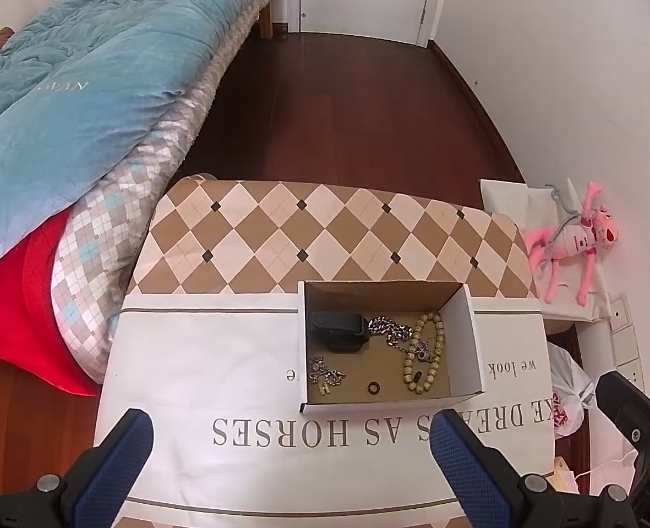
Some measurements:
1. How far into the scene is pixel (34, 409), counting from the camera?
around 62.4 cm
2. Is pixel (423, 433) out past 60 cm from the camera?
no
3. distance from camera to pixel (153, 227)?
around 43.1 cm
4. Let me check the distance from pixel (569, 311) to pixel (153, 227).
around 95.5 cm
